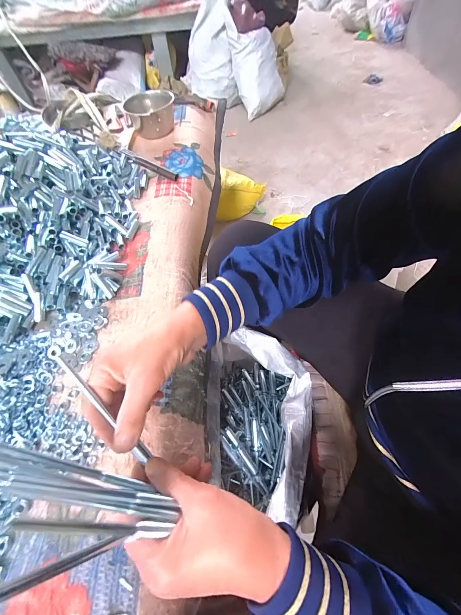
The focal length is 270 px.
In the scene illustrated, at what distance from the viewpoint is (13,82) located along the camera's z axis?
195.0cm

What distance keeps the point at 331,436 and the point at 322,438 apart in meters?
0.014

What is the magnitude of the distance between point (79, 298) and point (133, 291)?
0.085 metres

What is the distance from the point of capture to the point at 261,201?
4.356 feet

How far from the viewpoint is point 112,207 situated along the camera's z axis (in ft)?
1.662

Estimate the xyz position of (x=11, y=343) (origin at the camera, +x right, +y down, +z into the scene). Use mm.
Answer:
(-295, 48, 367)

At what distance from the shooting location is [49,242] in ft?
1.366

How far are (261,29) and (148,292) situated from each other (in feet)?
6.960

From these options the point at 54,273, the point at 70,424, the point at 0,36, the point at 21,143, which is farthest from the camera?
the point at 0,36

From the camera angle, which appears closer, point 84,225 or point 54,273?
point 54,273

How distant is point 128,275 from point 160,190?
0.218 meters

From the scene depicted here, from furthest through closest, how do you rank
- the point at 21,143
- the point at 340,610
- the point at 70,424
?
the point at 21,143
the point at 70,424
the point at 340,610

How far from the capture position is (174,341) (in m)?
0.243

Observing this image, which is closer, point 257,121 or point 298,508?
point 298,508

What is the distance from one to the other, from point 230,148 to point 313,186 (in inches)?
24.30

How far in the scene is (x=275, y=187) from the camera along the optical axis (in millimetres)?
1393

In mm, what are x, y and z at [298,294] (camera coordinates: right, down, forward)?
(80, -15, 322)

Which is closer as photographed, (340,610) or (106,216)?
(340,610)

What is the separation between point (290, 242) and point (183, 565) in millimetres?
293

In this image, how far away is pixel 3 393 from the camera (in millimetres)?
313

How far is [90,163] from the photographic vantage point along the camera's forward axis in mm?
520

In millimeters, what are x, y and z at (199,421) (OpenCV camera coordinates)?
(-39, 145, 346)

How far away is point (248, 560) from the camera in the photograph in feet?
0.602
